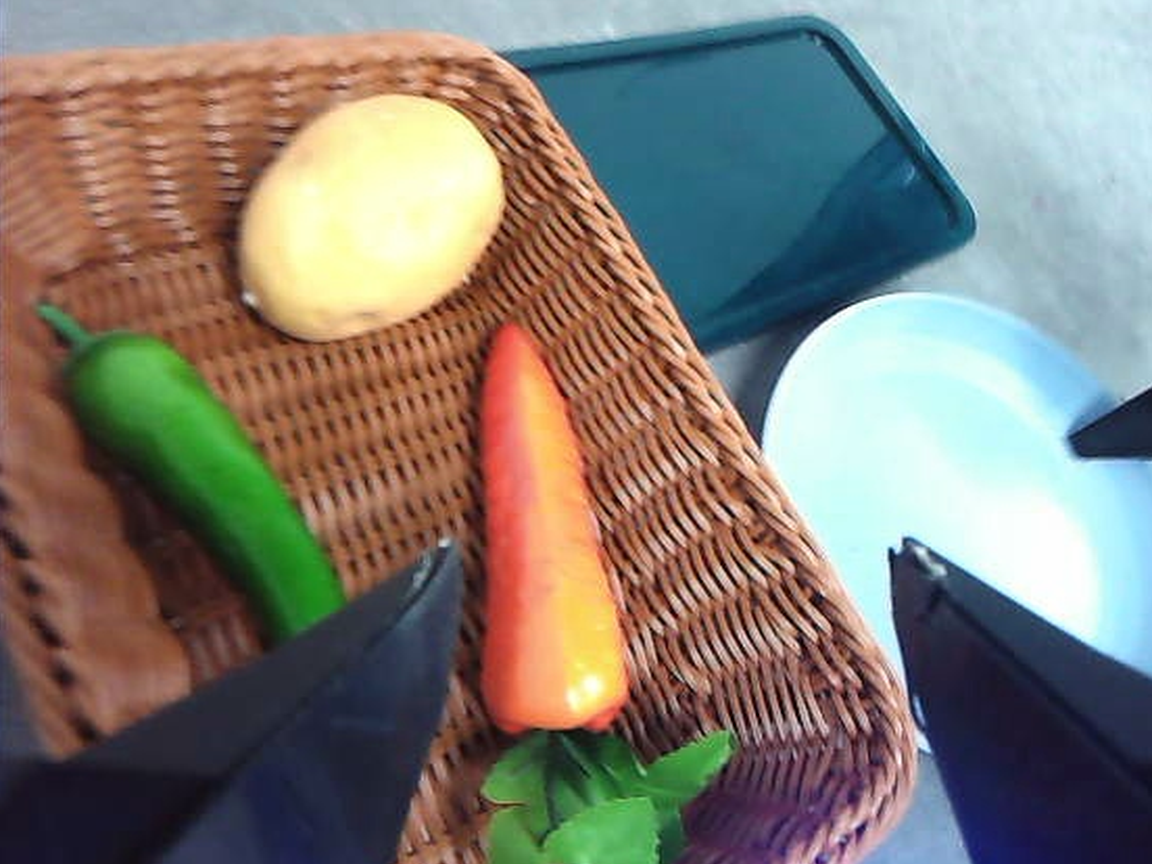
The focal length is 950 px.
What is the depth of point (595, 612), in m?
0.27
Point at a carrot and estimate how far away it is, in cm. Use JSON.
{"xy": [547, 539], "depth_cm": 27.9}
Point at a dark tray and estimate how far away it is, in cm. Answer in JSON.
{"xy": [727, 159], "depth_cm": 46.2}
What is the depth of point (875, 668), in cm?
28.0
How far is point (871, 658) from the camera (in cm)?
28.2
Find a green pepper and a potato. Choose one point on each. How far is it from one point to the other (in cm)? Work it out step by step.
Green pepper: pixel (195, 470), depth ≈ 25.0 cm
Potato: pixel (372, 211), depth ≈ 27.8 cm
Offset in the image plane ≈ 8.2 cm
Depth offset = 27.8 - 25.0 = 2.8 cm
Distance = √(offset in the image plane² + depth offset²) = √(8.2² + 2.8²) = 8.7 cm
